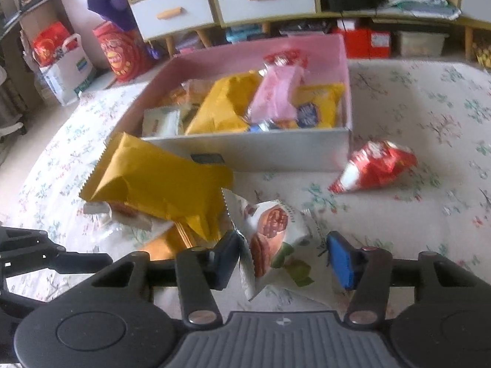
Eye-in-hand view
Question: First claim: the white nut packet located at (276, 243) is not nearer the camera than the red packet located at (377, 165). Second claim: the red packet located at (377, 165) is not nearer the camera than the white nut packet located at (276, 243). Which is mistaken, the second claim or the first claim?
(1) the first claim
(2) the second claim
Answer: (1)

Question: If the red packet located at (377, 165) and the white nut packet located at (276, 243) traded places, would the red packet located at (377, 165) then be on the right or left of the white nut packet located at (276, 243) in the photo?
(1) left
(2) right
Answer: (1)

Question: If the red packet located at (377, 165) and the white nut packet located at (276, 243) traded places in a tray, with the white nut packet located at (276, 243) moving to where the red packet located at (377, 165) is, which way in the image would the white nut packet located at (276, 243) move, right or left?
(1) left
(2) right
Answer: (2)

